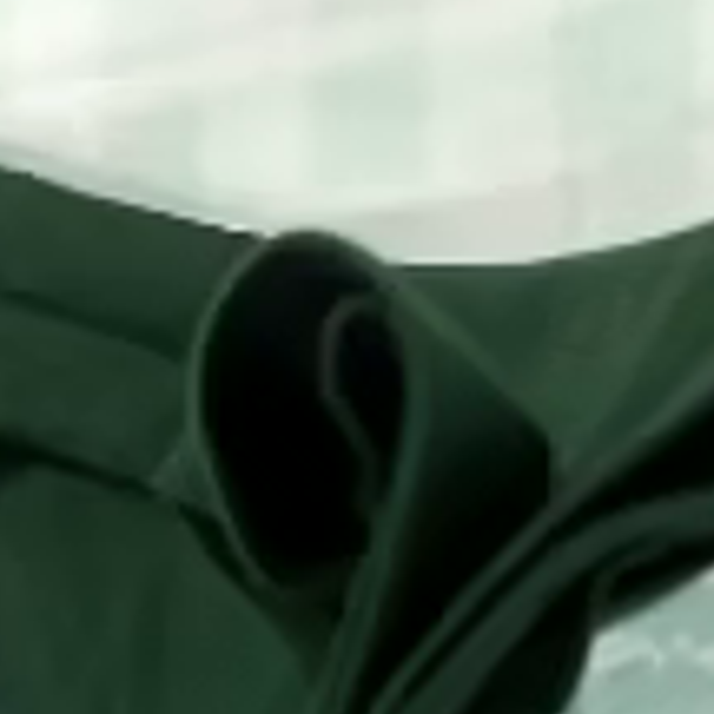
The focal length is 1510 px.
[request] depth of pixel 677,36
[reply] 40.4 cm.
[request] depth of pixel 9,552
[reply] 44.9 cm.
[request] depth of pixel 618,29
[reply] 41.3 cm.
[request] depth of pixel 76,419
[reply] 44.0 cm.
